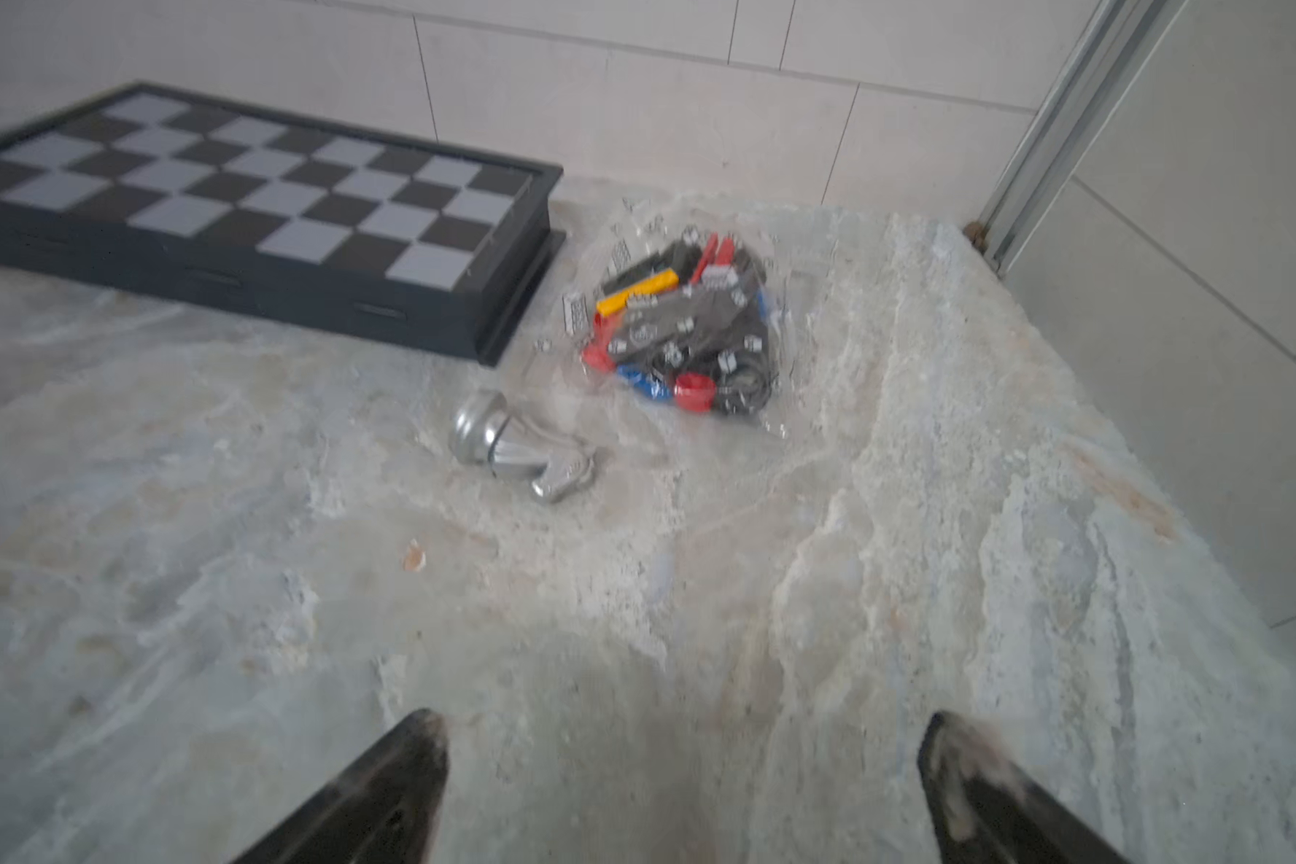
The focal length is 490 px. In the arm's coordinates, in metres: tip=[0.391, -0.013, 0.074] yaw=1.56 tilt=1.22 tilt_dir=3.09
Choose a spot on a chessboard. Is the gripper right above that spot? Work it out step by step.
Chessboard: at (204, 200)
Going straight down, the gripper lands at: (642, 809)
Offset right in the picture ≈ -0.210 m
Offset up in the picture ≈ 0.209 m
Picture right, in the arm's axes = (cos(yaw), sin(yaw)) = (cos(1.56), sin(1.56)) = (0.011, 1.000)
Picture up, in the arm's axes = (-sin(yaw), cos(yaw)) = (-1.000, 0.011)
Move = offset right * picture right + offset up * picture up = -0.210 * (0.011, 1.000) + 0.209 * (-1.000, 0.011) = (-0.211, -0.208) m
New position = tip + move = (0.391, -0.013) + (-0.211, -0.208) = (0.180, -0.221) m
Length of the move = sqrt((-0.211)^2 + (-0.208)^2) = 0.296 m
Lined up (within 0.02 m)? 0.296 >= 0.02, so no
